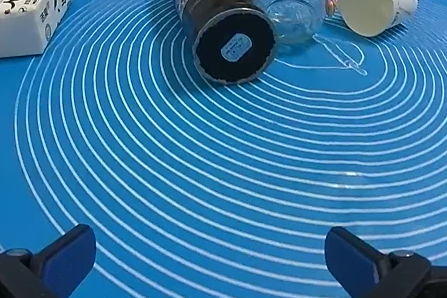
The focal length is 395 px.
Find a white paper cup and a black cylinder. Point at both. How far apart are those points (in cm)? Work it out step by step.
White paper cup: pixel (378, 0), depth ≈ 35.7 cm
Black cylinder: pixel (218, 22), depth ≈ 27.9 cm
Difference in the image plane ≈ 17.1 cm
Depth difference = 35.7 − 27.9 = 7.8 cm
Distance = √(difference in the image plane² + depth difference²) = √(17.1² + 7.8²) = 18.8 cm
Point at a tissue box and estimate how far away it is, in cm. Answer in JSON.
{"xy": [18, 12], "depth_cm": 32.1}
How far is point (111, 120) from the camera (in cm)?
28.5
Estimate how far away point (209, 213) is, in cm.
22.6
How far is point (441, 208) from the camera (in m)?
0.224
